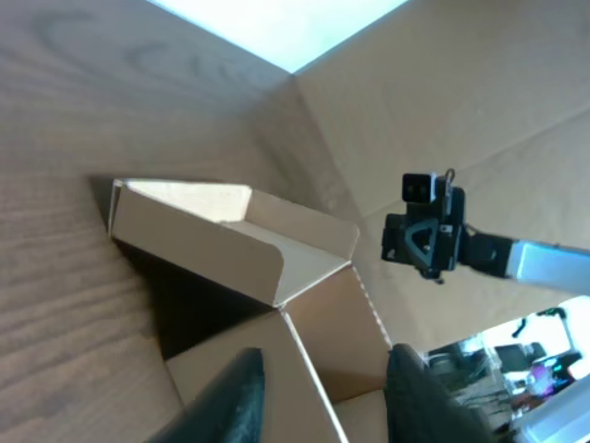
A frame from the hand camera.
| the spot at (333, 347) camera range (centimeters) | 44 |
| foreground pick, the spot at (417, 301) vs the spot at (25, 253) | spot at (25, 253) |
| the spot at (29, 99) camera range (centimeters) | 29 |
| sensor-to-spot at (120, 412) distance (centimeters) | 24 |
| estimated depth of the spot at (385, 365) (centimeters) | 42 |
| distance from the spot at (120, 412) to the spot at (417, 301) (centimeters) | 94 |
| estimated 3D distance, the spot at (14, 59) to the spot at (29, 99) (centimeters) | 3 |
